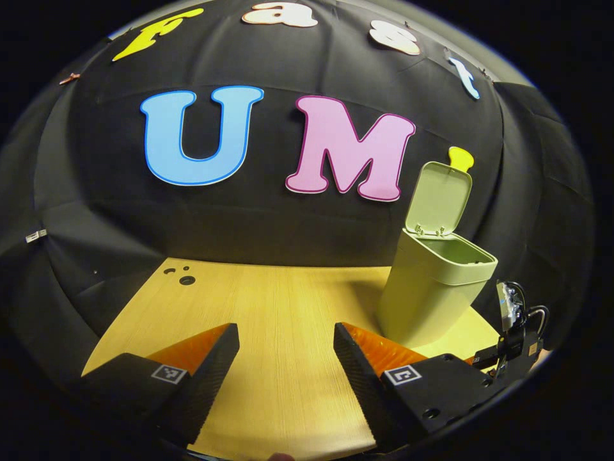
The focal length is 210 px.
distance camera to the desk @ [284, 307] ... 52.2 cm.
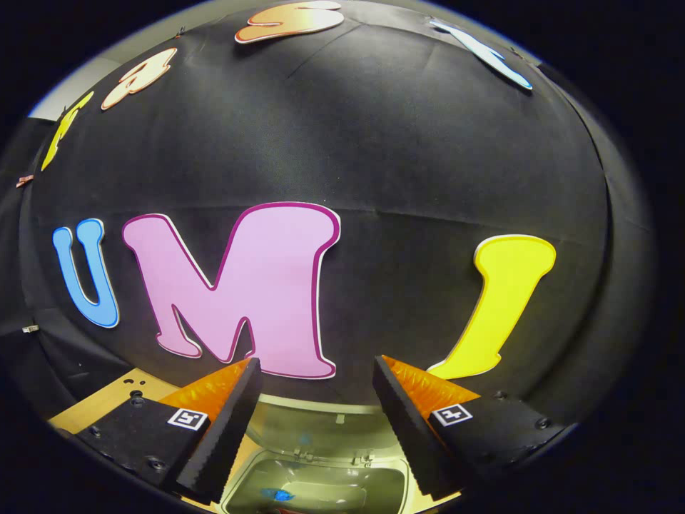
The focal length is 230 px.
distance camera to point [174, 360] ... 35.0 cm.
